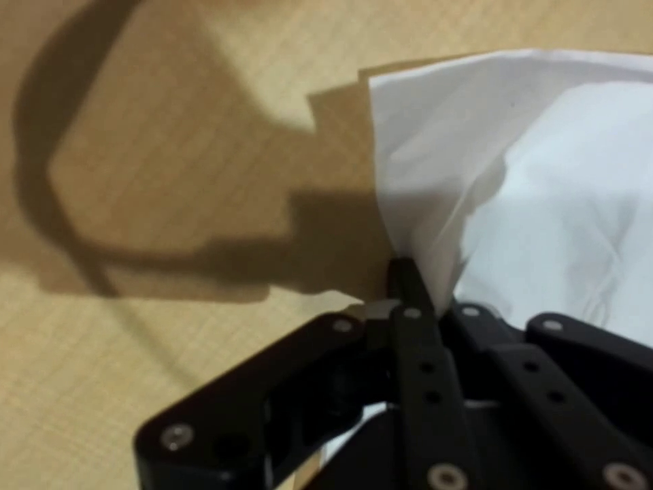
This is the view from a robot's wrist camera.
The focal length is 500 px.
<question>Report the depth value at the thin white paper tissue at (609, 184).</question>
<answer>around 0.166 m</answer>
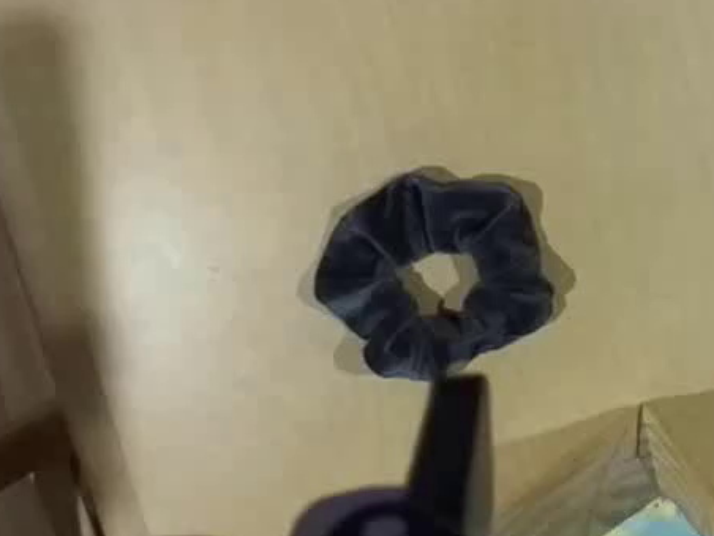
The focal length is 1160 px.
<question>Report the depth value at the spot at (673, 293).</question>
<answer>around 0.516 m</answer>
